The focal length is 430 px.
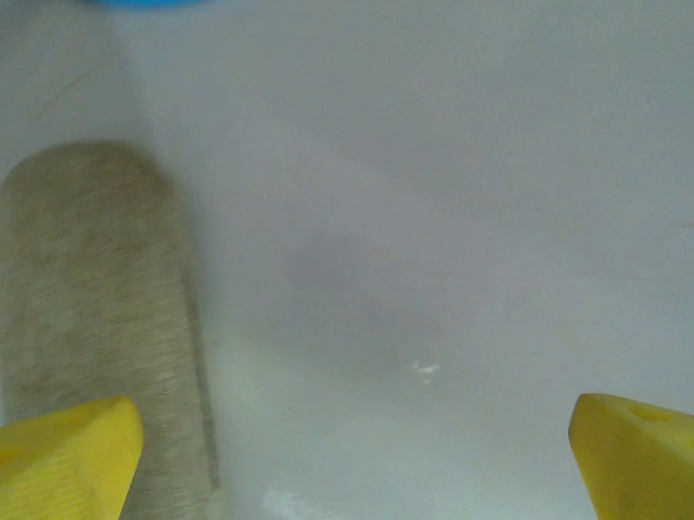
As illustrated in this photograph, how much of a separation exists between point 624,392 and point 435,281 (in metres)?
0.089

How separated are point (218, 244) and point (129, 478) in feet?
0.291

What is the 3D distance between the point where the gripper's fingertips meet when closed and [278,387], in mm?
75

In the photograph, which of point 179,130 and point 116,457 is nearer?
point 116,457

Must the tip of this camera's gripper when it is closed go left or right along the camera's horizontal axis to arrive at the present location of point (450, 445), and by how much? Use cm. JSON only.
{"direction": "right", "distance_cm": 3.8}

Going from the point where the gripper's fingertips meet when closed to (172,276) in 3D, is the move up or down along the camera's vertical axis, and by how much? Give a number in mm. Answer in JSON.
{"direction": "up", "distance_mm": 29}

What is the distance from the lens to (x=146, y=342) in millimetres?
131

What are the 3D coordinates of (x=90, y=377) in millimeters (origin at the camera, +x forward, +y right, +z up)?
(129, -78, -36)

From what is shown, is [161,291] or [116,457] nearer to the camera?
[116,457]

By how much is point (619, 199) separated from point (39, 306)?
0.689 feet

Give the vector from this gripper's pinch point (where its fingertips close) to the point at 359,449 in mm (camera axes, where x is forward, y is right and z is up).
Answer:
(69, 3, -38)

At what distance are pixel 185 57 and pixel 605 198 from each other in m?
0.174

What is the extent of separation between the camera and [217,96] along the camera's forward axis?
163 mm

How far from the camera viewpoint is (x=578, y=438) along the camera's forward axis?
0.298 feet

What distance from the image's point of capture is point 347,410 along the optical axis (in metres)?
0.163

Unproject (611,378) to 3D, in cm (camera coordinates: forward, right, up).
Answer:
(16.9, 10.5, -4.8)

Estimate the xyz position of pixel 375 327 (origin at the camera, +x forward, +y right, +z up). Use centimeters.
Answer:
(16.4, 1.1, -2.6)

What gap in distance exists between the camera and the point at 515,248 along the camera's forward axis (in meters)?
0.167

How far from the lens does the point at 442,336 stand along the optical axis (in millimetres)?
166

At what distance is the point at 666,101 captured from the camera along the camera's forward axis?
0.564 ft

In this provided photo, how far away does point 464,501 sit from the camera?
0.539 ft

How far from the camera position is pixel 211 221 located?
0.162 metres

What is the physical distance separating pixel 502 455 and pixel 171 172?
16.8 cm

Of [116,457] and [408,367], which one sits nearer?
[116,457]

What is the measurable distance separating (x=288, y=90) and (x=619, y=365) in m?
0.170
